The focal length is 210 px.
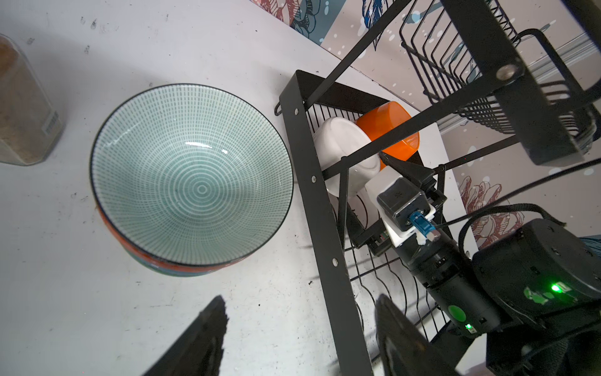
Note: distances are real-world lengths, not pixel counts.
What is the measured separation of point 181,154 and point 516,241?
279 millimetres

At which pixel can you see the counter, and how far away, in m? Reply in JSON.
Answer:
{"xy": [97, 309], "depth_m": 0.171}

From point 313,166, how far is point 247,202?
117 mm

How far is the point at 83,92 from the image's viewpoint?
215mm

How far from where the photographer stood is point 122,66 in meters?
0.244

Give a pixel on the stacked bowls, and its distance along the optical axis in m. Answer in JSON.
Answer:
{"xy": [192, 175], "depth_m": 0.167}

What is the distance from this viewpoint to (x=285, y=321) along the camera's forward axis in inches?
9.70

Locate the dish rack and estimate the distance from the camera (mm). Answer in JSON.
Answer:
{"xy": [314, 201], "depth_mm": 269}

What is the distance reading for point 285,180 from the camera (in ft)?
0.534

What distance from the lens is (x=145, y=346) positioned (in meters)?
0.178

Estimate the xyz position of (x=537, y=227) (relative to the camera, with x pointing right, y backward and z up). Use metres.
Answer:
(0.192, -0.170, -0.034)

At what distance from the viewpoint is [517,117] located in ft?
0.413

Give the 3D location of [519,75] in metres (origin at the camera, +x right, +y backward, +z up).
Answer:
(0.128, -0.123, 0.059)

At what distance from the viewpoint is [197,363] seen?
0.072 m

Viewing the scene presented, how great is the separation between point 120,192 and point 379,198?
0.598ft

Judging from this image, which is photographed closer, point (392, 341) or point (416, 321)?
point (392, 341)

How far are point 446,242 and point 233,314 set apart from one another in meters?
0.240

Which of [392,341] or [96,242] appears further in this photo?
[96,242]

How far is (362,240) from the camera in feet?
0.841

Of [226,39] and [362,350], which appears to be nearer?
[362,350]
